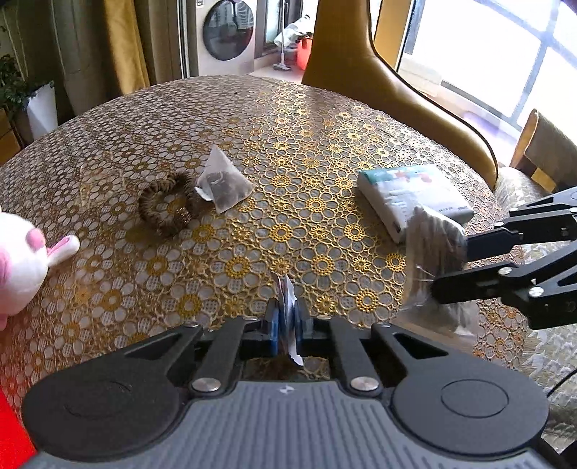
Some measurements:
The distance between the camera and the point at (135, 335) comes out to 165 mm.
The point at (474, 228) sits 256 mm from the camera.
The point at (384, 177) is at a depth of 257 mm.
